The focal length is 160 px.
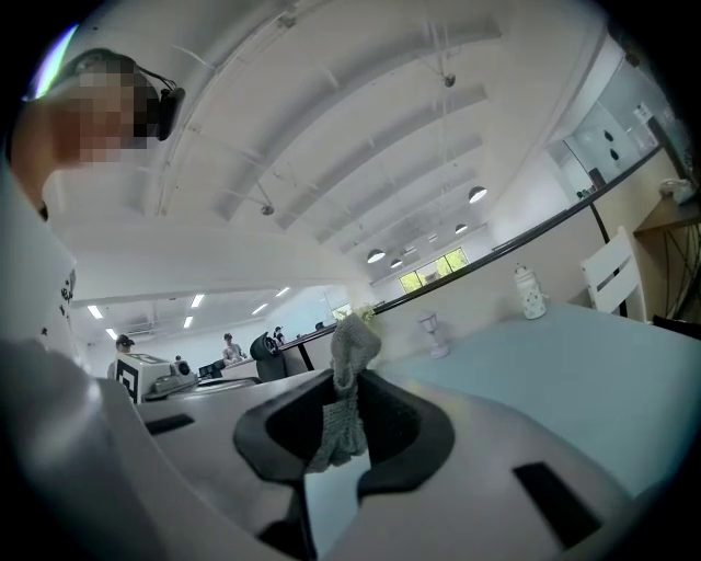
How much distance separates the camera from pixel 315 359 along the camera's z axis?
38.93 inches

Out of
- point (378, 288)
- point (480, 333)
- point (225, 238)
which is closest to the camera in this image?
point (480, 333)

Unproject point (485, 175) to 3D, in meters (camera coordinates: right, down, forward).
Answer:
(4.298, -3.477, 3.790)

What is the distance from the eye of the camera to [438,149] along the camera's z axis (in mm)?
3090

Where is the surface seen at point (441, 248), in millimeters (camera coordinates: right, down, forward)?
(3421, -1390, 5624)

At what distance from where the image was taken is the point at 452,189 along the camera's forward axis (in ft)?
14.47

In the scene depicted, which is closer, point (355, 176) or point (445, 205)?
point (355, 176)

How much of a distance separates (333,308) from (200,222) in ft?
14.26

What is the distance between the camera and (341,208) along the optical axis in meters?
4.11

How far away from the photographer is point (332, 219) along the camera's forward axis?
4.42m

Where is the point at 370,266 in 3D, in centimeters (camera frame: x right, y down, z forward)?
(84.7, -76.3, 670.8)

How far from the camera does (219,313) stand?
484.5cm

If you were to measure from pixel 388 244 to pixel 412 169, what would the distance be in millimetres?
3024

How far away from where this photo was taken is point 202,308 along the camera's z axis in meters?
4.34

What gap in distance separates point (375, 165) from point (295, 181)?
68.63 inches

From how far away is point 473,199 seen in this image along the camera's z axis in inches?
125.04

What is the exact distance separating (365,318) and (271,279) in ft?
9.71

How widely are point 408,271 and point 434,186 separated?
3.12 m

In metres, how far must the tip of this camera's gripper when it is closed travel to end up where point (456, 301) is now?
0.69

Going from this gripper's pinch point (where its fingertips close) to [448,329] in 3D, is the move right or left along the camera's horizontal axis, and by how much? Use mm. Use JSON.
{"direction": "right", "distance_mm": 430}

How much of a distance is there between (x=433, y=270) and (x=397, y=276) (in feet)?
4.70

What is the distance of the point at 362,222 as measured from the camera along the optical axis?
4.99m

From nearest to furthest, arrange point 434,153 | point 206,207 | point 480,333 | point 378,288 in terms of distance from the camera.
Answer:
point 480,333
point 206,207
point 434,153
point 378,288

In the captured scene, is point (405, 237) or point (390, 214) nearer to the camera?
point (390, 214)

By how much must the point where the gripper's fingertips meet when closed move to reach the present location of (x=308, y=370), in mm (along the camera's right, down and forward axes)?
(-269, 511, 899)

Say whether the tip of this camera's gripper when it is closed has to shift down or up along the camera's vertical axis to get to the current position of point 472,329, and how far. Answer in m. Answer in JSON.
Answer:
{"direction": "down", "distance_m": 0.131}

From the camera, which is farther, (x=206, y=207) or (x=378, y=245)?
(x=378, y=245)
